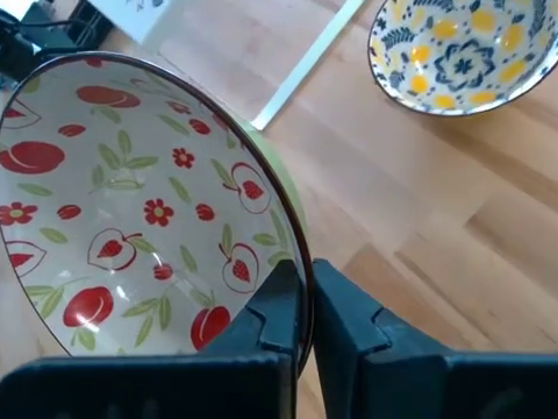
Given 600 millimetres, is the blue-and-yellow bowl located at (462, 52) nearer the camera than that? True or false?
true
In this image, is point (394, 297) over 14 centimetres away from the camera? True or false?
true
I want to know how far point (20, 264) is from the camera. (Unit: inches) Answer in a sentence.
Looking through the camera, point (20, 264) is about 6 inches away.
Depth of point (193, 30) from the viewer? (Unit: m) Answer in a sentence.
The camera is separated from point (193, 30) by 0.44 metres.
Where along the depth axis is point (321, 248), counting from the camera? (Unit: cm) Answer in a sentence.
The camera is separated from point (321, 248) by 32 centimetres.
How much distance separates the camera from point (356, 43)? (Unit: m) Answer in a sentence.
The range from the camera to point (356, 43) is 0.34 metres.
